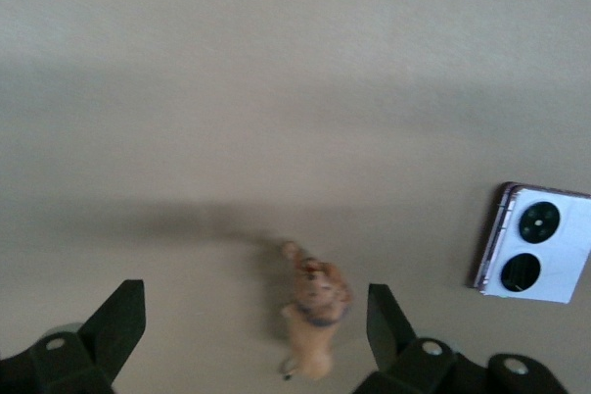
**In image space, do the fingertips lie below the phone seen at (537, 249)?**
Yes

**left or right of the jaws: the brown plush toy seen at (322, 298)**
Right

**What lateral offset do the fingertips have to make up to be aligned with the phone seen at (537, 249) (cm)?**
19.6 cm right

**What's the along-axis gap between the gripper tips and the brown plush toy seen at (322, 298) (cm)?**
About 3.3 cm

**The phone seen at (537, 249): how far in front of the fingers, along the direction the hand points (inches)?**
About 4.2 in

